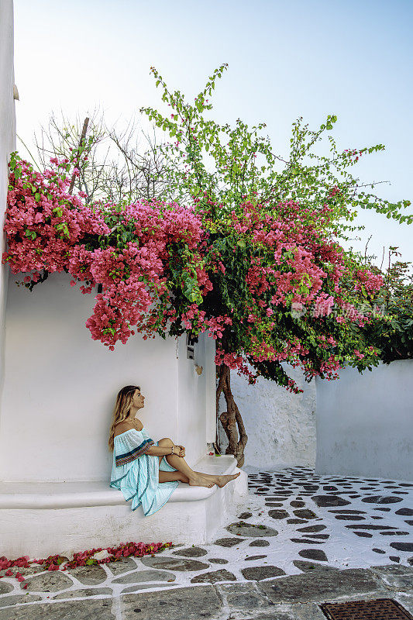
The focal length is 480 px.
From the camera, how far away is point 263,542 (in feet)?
15.5

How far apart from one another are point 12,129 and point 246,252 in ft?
8.95

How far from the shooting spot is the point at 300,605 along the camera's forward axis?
3.20 meters

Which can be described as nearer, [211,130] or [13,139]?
[13,139]

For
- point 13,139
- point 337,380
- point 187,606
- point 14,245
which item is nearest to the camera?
point 187,606

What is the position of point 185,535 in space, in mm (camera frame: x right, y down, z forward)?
(-199, 2153, 4574)

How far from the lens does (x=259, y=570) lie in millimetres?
3906

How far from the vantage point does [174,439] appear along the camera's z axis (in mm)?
5039

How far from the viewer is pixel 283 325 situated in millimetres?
5926

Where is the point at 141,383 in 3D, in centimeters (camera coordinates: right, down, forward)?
(-69, 78, 510)

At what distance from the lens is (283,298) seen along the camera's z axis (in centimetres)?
501

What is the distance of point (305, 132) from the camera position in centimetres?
656

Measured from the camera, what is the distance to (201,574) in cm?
382

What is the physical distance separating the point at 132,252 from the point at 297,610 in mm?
2974

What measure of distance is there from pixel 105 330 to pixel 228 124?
3511 mm

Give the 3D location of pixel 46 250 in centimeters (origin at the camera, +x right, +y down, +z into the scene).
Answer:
(-144, -54, 433)

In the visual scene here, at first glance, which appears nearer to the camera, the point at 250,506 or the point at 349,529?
the point at 349,529

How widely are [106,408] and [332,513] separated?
3228 mm

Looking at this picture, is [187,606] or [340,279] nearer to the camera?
[187,606]

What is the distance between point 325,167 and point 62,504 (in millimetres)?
5074

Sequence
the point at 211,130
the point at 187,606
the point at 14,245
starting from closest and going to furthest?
the point at 187,606
the point at 14,245
the point at 211,130

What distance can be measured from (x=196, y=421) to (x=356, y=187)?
12.0 feet

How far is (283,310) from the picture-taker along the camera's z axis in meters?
5.89
